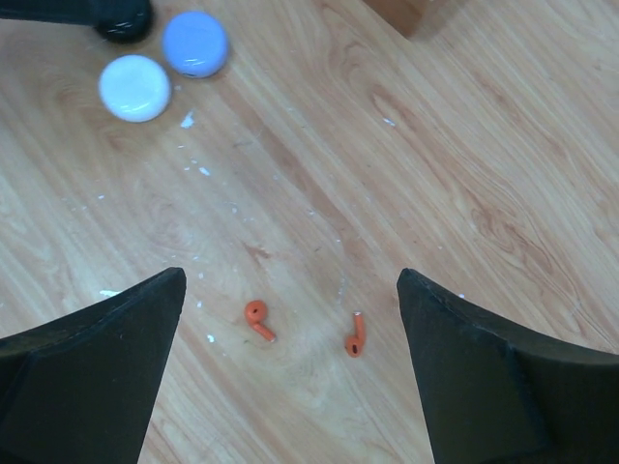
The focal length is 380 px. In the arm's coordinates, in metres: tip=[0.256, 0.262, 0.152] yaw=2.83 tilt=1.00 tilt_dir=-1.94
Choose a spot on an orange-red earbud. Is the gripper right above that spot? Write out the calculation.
Orange-red earbud: pixel (256, 311)
Spot straight below the gripper: (280, 279)
Gap right in the picture ≈ -0.017 m
Gap up in the picture ≈ -0.023 m
Picture right, in the arm's axes = (cos(yaw), sin(yaw)) = (cos(2.83), sin(2.83)) = (-0.952, 0.307)
Picture up, in the arm's axes = (-sin(yaw), cos(yaw)) = (-0.307, -0.952)
Move = gap right × picture right + gap up × picture up = -0.017 × (-0.952, 0.307) + (-0.023) × (-0.307, -0.952) = (0.023, 0.017) m
Target = tip + move = (0.256, 0.262) + (0.023, 0.017) = (0.279, 0.279) m
Length of the move = √(0.023² + 0.017²) = 0.029 m
Lined up (within 0.02 m)? 0.029 ≥ 0.02, so no
